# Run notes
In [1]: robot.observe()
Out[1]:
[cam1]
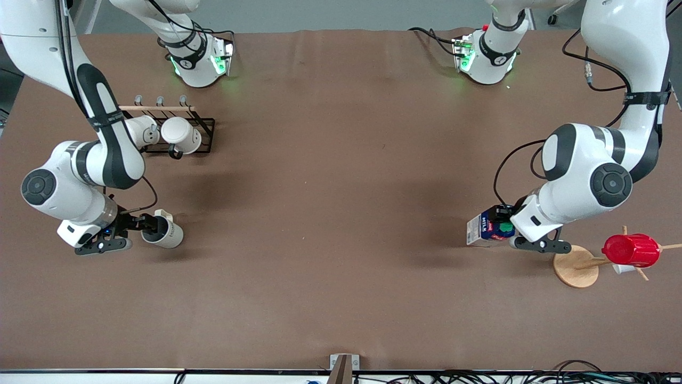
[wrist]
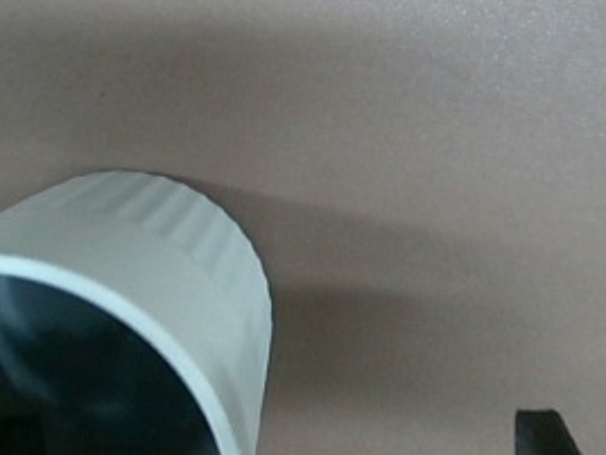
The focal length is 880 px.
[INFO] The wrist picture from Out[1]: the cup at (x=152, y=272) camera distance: 15.9 cm
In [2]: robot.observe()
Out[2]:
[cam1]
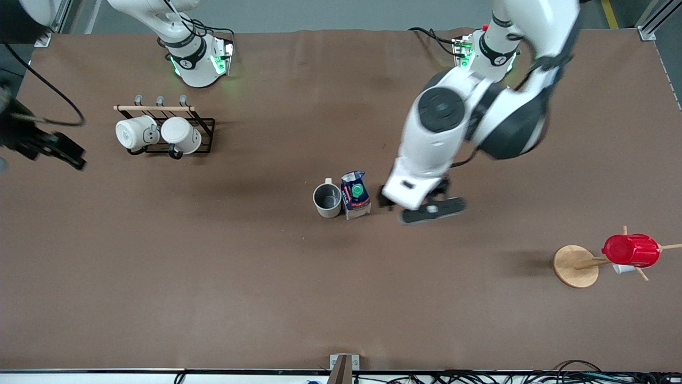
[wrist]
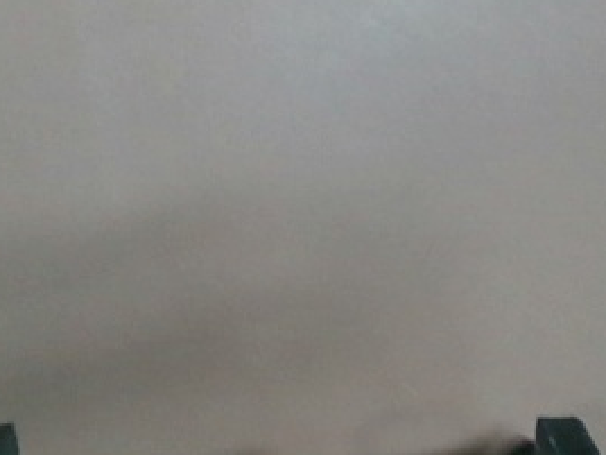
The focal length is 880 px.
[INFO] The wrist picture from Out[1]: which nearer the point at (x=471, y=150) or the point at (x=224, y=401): the point at (x=224, y=401)
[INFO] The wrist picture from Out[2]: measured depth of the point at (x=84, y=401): 63.7 cm
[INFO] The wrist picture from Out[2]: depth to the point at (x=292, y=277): 62.4 cm
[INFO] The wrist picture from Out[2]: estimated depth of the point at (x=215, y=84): 60.0 cm
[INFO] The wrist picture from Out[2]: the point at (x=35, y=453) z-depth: 64.2 cm
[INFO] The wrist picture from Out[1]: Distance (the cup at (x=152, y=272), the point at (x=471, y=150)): 9.4 cm
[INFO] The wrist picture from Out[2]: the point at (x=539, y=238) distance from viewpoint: 62.2 cm
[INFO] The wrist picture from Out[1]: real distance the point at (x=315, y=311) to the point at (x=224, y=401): 8.9 cm
